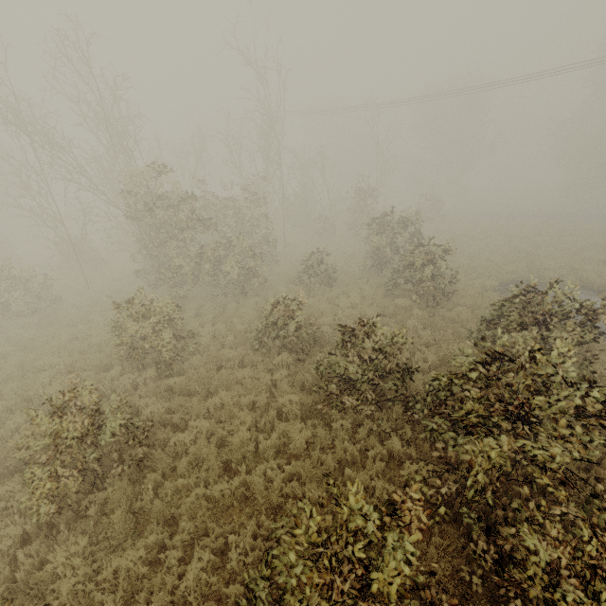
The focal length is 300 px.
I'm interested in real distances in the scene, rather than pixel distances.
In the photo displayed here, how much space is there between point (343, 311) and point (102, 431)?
9.61 metres

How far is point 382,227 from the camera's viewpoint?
16.2 m

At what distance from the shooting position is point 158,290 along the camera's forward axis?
1694cm

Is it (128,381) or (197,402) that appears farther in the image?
(128,381)

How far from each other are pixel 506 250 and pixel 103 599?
2338 centimetres

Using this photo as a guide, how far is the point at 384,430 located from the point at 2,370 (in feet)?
42.0

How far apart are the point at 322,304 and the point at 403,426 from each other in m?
7.14

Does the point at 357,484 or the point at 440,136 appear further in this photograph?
the point at 440,136

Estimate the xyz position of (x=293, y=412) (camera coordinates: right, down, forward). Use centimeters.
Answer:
(-25, 273, 757)

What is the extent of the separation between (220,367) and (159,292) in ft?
29.2

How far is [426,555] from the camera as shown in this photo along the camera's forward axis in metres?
4.84

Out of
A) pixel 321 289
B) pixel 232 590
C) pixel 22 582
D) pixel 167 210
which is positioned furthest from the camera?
pixel 321 289

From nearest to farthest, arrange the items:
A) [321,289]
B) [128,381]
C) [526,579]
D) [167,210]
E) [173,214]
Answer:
[526,579] < [128,381] < [167,210] < [173,214] < [321,289]

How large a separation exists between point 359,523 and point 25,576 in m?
5.46

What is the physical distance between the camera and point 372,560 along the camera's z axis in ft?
13.9

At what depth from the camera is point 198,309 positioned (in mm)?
14711

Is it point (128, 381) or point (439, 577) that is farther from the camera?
point (128, 381)

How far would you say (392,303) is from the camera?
519 inches

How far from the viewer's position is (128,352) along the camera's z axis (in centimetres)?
1097

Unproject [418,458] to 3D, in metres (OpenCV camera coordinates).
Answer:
(2.25, 3.02, 5.87)

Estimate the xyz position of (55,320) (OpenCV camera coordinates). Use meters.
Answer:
(-11.30, 0.80, 13.83)

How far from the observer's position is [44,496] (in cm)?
529
